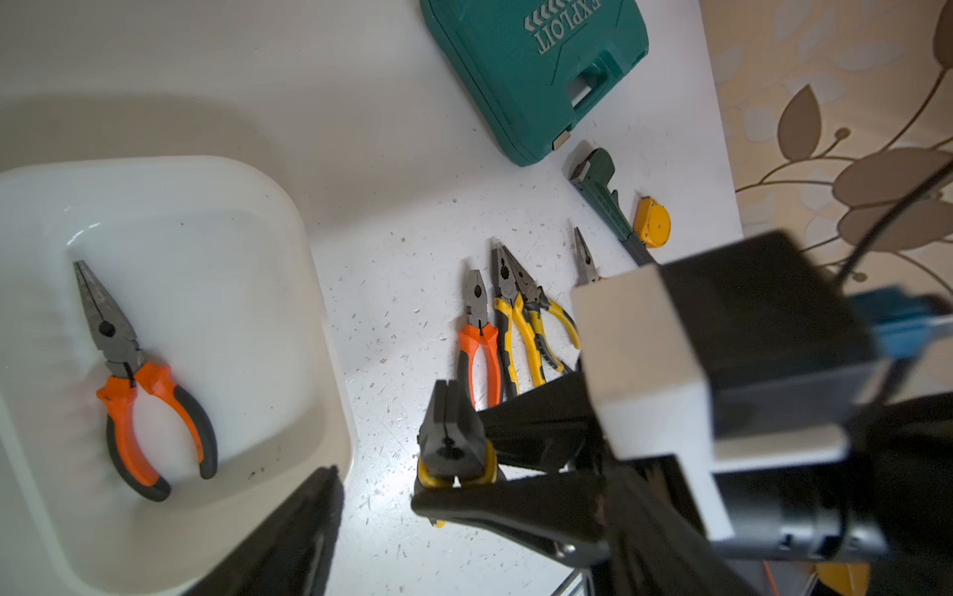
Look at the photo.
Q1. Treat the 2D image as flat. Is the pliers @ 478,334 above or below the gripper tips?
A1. In the 2D image, the pliers @ 478,334 is above the gripper tips.

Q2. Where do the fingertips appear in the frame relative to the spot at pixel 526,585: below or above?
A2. The fingertips appear above the spot at pixel 526,585 in the frame.

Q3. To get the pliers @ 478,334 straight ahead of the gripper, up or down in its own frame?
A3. For pointing at the pliers @ 478,334, the required vertical shift in the tool frame is down.

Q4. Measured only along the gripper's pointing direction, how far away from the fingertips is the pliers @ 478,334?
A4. In the gripper's forward direction, the gap from the tips to the pliers @ 478,334 measures 9.2 in.

